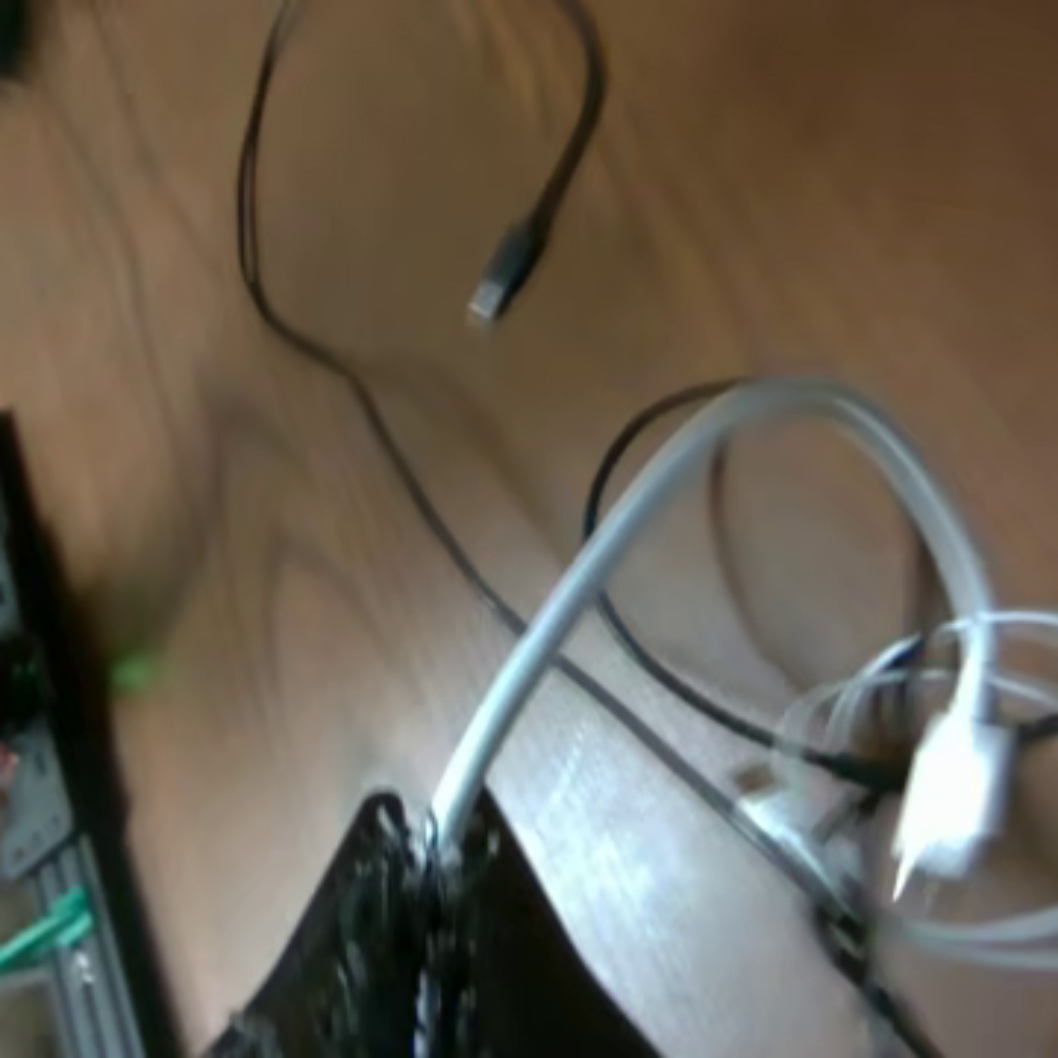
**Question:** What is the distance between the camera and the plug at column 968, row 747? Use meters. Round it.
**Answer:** 0.28m.

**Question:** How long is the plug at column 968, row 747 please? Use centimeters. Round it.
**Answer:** 5cm.

